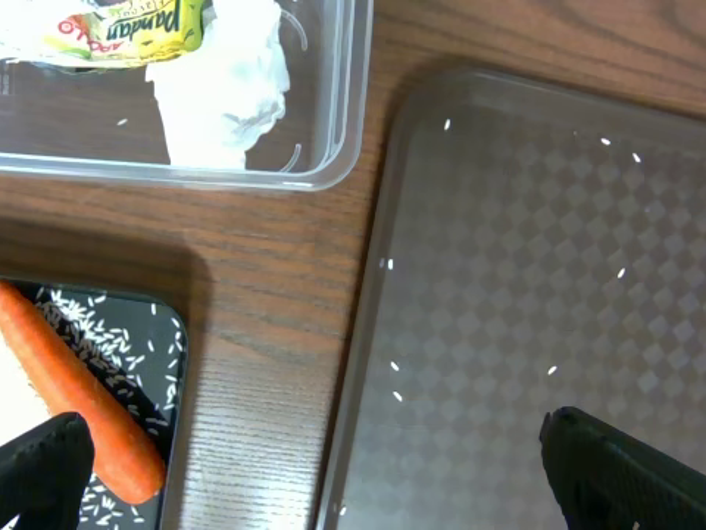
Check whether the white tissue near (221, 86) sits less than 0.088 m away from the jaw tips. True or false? false
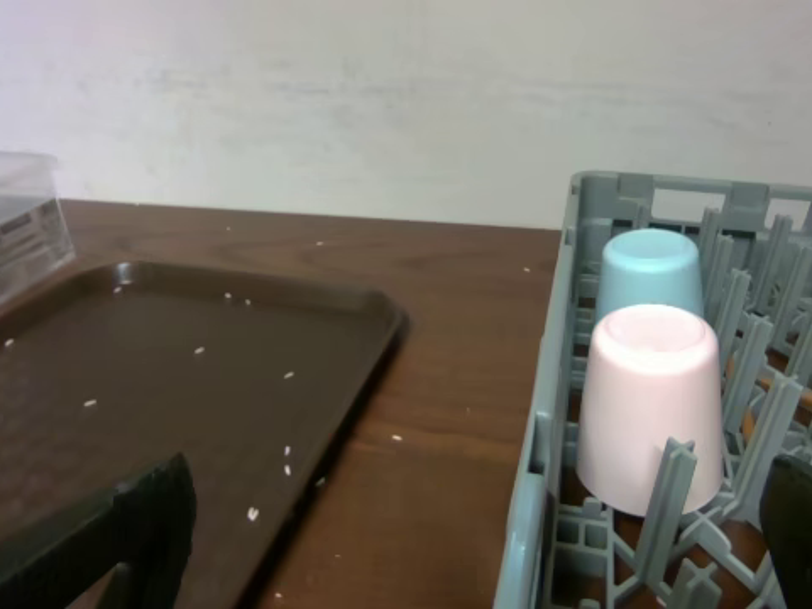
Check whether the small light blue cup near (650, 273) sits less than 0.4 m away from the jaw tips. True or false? true
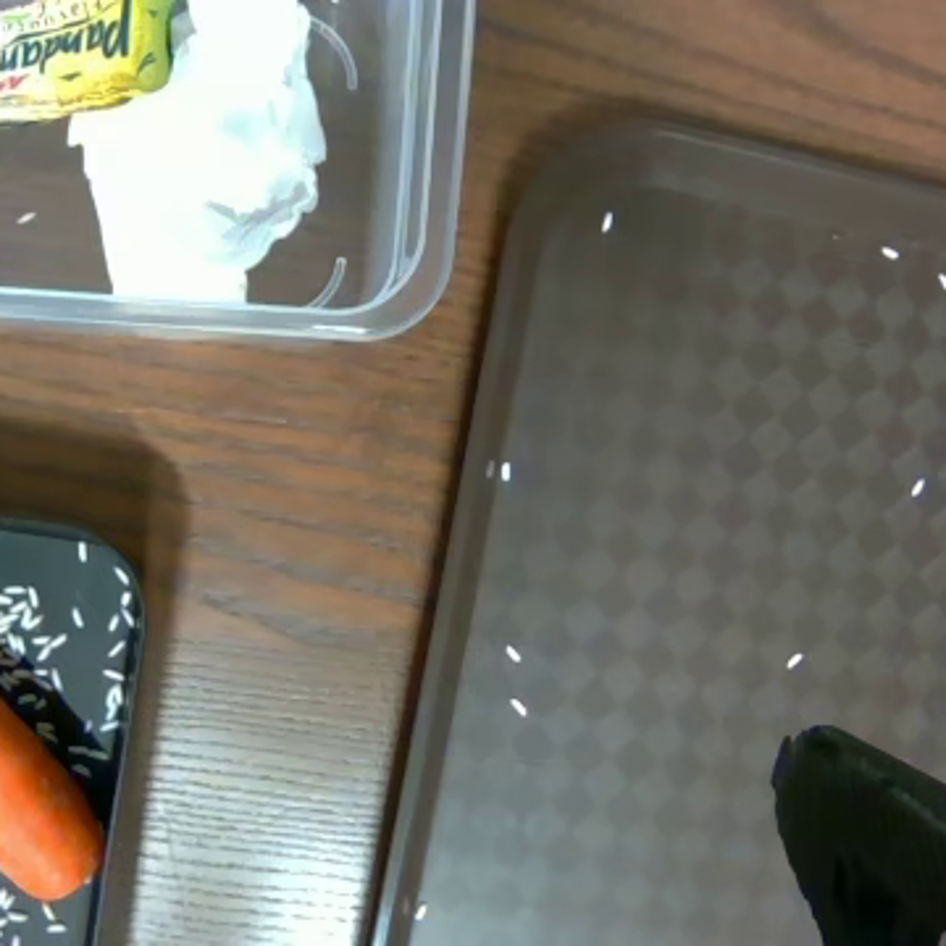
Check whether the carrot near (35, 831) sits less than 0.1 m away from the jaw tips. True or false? false
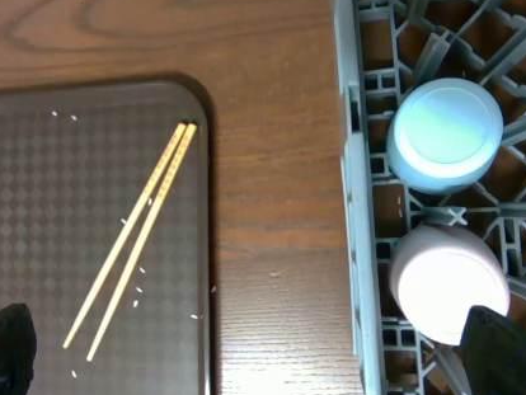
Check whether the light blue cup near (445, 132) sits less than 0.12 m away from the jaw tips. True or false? false
